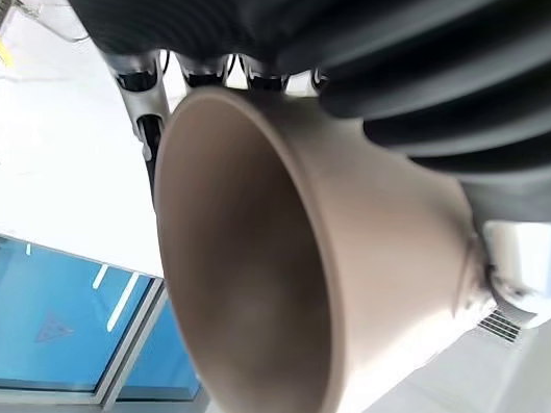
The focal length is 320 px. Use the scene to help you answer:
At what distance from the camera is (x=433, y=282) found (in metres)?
0.080

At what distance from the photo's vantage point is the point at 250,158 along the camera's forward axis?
0.133m

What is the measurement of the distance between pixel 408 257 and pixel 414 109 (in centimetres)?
3.4

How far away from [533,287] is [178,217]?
115 mm

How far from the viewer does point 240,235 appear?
0.149 metres

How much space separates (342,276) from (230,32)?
0.062 metres

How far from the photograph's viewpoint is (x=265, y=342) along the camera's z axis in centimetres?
13.5

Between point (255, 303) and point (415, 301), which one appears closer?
point (415, 301)

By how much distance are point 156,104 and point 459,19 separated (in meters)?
0.103

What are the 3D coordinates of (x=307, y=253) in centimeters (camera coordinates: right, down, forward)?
(1.5, 2.1, 14.7)

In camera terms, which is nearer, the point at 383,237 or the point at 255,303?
the point at 383,237

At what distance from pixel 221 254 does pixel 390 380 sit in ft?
0.285

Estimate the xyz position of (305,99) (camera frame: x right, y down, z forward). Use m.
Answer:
(0.008, -0.029, 0.090)

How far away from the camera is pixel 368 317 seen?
0.069m

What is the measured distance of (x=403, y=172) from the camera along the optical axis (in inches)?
3.29

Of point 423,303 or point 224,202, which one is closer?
point 423,303

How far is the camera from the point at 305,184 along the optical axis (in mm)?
69

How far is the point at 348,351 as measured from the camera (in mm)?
67

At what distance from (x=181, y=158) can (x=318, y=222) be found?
70 mm

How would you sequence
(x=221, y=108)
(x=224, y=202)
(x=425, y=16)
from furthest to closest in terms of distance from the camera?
(x=224, y=202) → (x=221, y=108) → (x=425, y=16)

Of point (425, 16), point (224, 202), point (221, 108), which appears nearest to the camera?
point (425, 16)

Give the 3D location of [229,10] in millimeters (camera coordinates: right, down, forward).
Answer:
(-9, -39, 67)

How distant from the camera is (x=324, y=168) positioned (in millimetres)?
72
